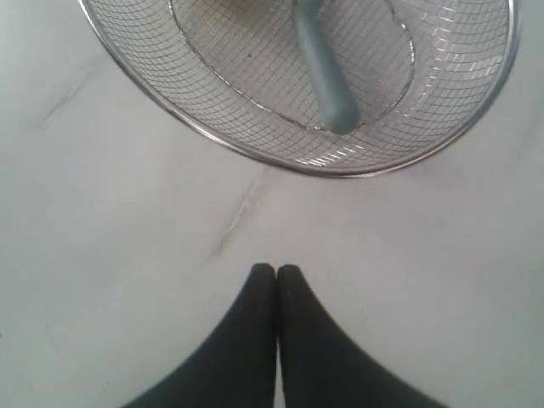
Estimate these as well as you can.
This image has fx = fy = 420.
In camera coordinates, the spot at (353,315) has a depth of 26.9 cm.
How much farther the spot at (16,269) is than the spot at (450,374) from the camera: 6.5 cm.
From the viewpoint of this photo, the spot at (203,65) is 32.2 cm away.
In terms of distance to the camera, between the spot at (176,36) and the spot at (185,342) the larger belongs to the spot at (176,36).
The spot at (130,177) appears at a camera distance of 31.6 cm.
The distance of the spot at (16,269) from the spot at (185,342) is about 14.4 cm.
